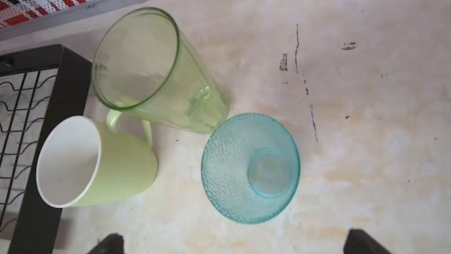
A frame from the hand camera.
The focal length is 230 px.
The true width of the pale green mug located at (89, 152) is 0.081 meters.
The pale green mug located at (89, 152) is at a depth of 0.271 meters.
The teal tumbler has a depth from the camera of 0.278 meters.
